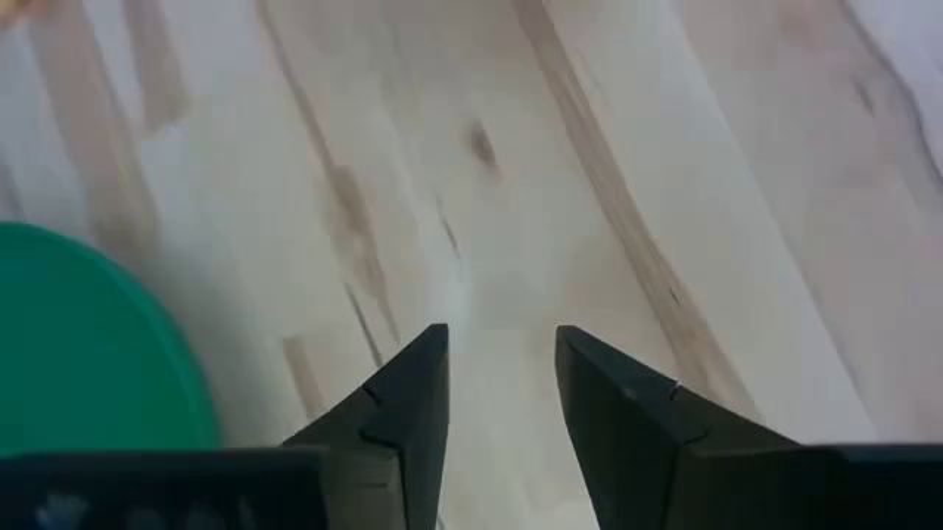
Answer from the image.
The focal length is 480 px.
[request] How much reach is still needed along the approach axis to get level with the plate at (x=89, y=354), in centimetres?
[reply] Looks like 12.8 centimetres.
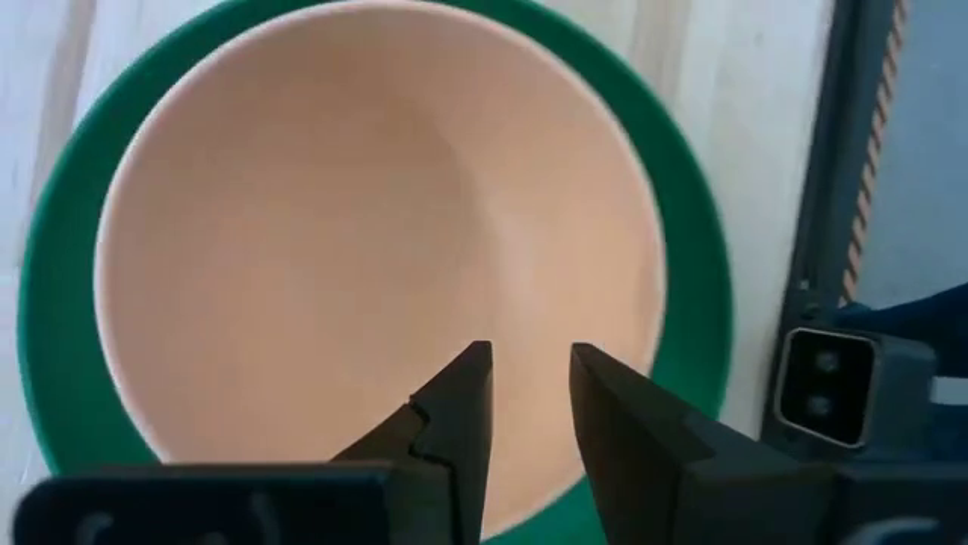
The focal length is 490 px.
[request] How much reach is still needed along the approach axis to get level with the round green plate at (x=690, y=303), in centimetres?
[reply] Looks like 9.3 centimetres.
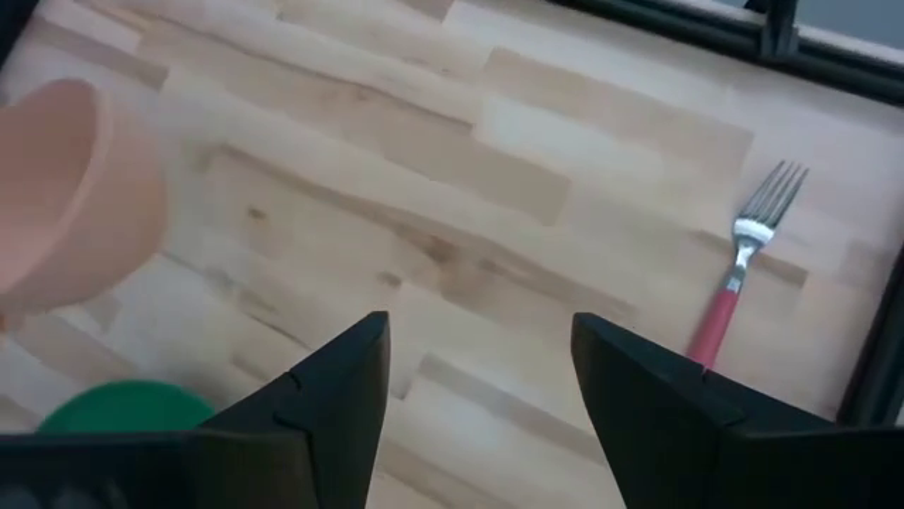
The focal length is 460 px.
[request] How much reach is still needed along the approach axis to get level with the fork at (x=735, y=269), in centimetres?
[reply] Looks like 22.3 centimetres.
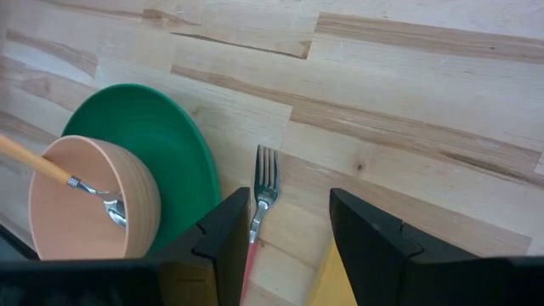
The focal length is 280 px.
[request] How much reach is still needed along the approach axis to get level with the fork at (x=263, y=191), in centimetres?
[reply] Looks like 14.4 centimetres.
